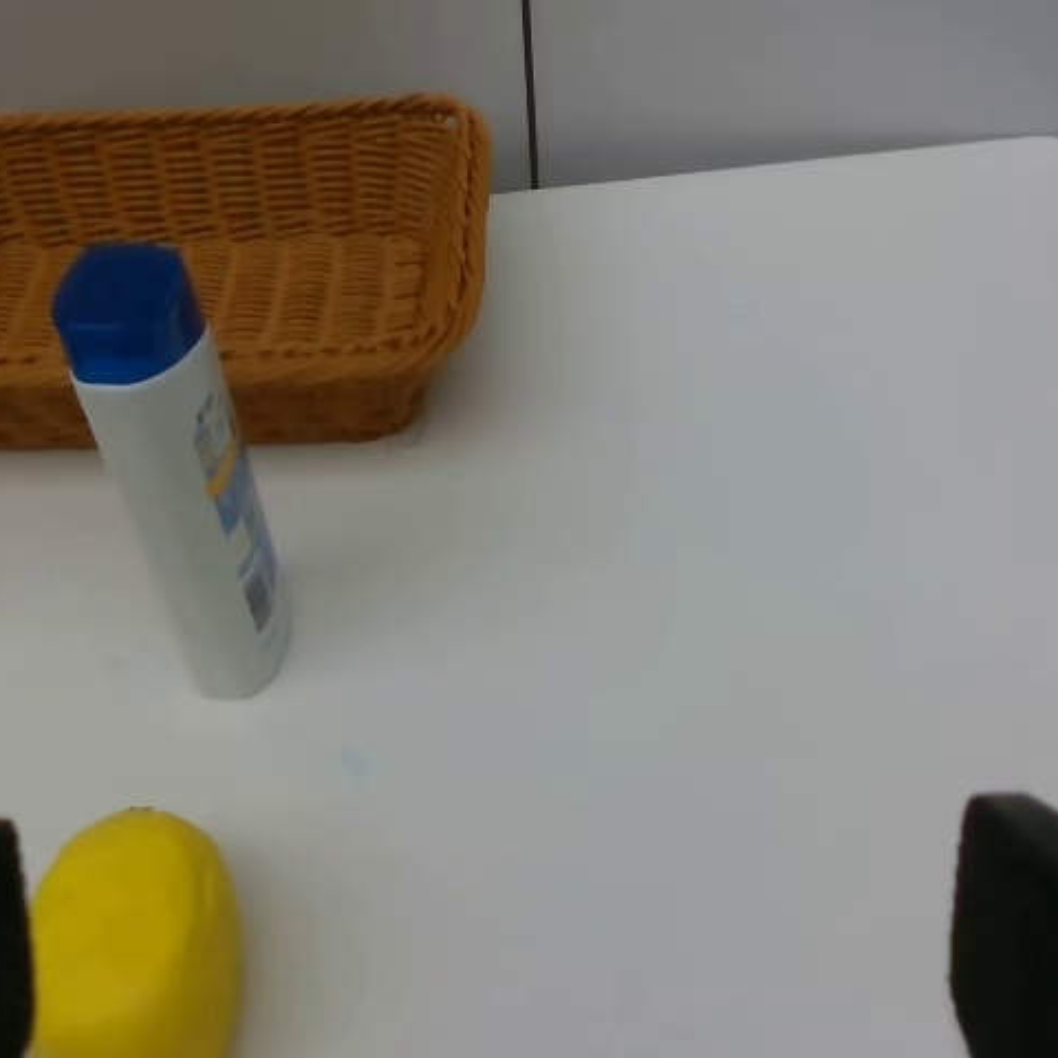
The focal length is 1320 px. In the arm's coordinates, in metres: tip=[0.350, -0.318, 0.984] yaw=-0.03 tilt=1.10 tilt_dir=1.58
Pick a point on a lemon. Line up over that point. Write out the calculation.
Lemon: at (135, 933)
Where the gripper would land: below the image
Offset right in the image ~ -0.105 m
Offset up in the image ~ 0.098 m
Image right, in the arm's axes = (cos(yaw), sin(yaw)) = (cos(-0.03), sin(-0.03)) = (1.000, -0.030)
Image up, in the arm's axes = (-sin(yaw), cos(yaw)) = (0.030, 1.000)
Move = offset right * image right + offset up * image up = -0.105 * (1.000, -0.030) + 0.098 * (0.030, 1.000) = (-0.102, 0.101) m
New position = tip + move = (0.350, -0.318) + (-0.102, 0.101) = (0.248, -0.217) m
Length of the move = sqrt((-0.102)**2 + 0.101**2) = 0.144 m
Lined up before the move (within 0.02 m)? 0.144 >= 0.02, so no
